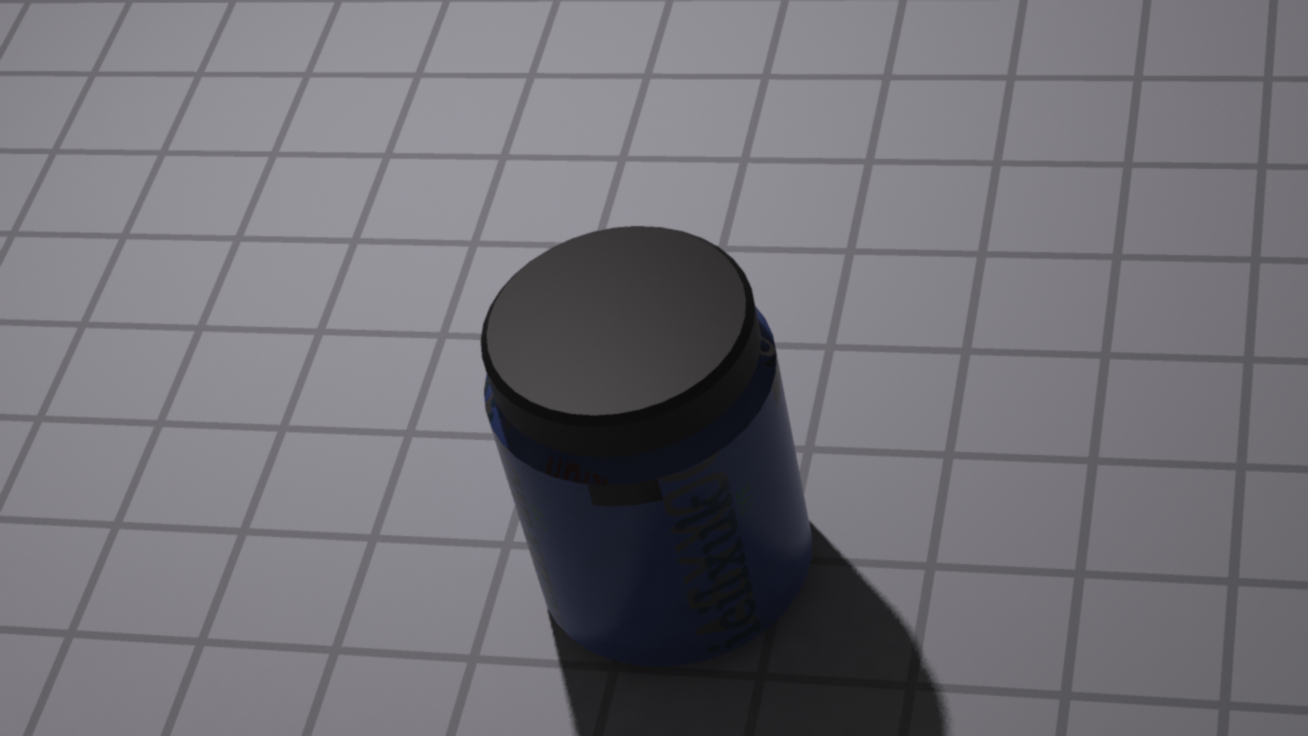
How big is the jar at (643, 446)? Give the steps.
Real size ≈ 11.6 cm
Edges: (600, 231), (687, 663)
Size in the image = √((687 − 600)² + (663 − 231)²) = 441 px
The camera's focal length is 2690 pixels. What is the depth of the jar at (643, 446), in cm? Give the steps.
Distance from the camera = focal length × real size / size in the image = 2690 × 11.6 / 441 = 70.8 cm
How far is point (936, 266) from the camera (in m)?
0.801
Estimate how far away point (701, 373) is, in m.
0.648
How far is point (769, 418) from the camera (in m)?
0.671
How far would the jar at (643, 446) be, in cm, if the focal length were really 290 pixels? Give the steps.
Distance from the camera = focal length × real size / size in the image = 290 × 11.6 / 441 = 7.6 cm
